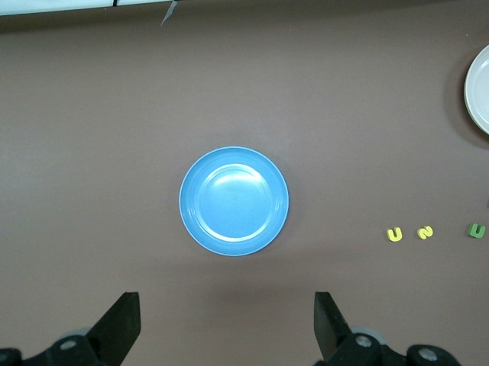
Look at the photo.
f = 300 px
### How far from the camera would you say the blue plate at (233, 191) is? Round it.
about 55 cm

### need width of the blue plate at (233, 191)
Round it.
about 20 cm

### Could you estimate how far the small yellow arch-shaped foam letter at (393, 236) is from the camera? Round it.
about 54 cm

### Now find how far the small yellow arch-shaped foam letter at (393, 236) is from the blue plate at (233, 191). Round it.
about 31 cm

